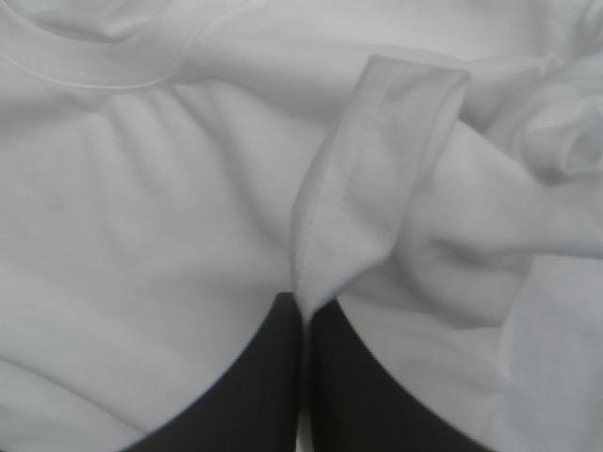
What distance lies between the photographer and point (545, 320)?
0.552ft

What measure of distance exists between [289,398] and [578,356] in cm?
13.5

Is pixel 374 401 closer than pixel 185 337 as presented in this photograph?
Yes

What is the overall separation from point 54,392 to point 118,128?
14.0 cm

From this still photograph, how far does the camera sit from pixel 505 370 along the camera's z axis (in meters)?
0.174

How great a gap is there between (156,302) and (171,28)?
4.81 inches

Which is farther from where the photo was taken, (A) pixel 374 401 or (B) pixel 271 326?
(B) pixel 271 326

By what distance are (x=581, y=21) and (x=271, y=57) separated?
0.109m

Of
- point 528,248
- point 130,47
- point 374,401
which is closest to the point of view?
point 374,401

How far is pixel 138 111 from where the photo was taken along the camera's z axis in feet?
0.682

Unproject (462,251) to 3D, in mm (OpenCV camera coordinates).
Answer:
(56, 17, 163)

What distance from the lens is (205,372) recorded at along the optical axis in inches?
8.42

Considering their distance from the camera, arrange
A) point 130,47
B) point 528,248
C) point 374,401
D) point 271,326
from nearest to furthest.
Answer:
point 374,401, point 271,326, point 528,248, point 130,47

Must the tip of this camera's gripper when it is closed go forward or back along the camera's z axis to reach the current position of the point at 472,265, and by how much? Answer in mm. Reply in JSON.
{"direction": "forward", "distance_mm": 44}

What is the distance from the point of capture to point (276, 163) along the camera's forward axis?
19.2 centimetres

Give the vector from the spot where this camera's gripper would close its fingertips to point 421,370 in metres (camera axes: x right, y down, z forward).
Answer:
(0.045, 0.032, 0.058)

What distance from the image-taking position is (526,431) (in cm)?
17.3

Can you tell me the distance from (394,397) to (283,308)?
1.53 inches

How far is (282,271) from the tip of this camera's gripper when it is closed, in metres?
0.075

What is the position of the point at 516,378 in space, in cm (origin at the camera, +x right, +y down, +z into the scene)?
(8.0, 6.4, 17.3)

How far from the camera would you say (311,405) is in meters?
0.104

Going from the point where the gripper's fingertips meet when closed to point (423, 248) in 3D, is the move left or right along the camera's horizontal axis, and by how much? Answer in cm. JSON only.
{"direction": "right", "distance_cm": 4.2}

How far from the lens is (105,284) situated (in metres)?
0.224

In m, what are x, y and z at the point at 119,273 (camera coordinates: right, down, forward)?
(-0.085, 0.033, 0.221)

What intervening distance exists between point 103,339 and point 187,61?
0.138m

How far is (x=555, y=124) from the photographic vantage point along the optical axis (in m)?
0.154

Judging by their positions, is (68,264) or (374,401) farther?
(68,264)
